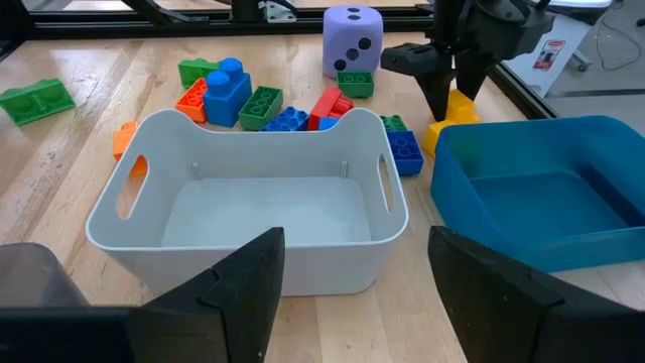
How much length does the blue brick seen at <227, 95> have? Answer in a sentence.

It's 7.8 centimeters long.

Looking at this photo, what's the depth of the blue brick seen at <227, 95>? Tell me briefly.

36.7 centimeters from the camera.

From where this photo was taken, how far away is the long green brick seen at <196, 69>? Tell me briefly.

42.1 centimeters.

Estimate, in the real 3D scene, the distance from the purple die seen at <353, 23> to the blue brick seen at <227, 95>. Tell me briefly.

About 18.8 centimeters.

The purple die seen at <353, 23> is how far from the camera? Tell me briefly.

41.8 centimeters.

